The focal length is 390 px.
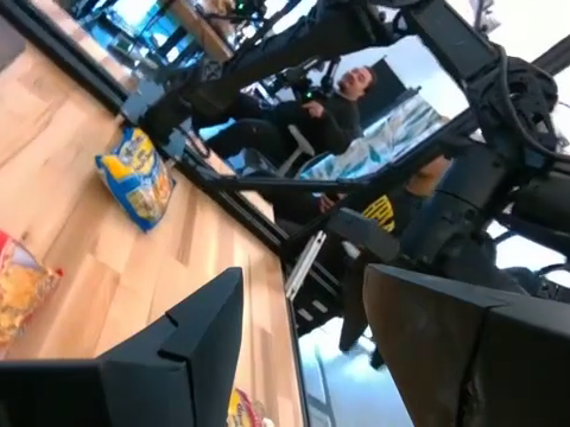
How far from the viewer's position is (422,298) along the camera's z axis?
76mm

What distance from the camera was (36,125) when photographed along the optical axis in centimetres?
44.6

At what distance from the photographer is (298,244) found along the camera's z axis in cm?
81.8

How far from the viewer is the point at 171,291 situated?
478 millimetres

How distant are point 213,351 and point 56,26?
0.70m

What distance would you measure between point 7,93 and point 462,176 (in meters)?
0.50

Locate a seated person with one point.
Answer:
(352, 88)

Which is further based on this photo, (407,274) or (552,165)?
(552,165)

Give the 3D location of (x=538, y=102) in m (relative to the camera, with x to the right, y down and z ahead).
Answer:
(0.205, -0.090, 0.319)

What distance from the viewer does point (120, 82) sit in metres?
0.67

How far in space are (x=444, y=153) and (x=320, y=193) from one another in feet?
1.55

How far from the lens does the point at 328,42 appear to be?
504 mm

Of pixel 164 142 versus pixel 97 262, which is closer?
pixel 97 262

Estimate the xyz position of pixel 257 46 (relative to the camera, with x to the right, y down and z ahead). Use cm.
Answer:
(-4.1, -24.1, 55.6)

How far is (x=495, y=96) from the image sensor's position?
332 mm

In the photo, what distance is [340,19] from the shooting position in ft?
1.56

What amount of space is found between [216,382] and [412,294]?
0.04 metres
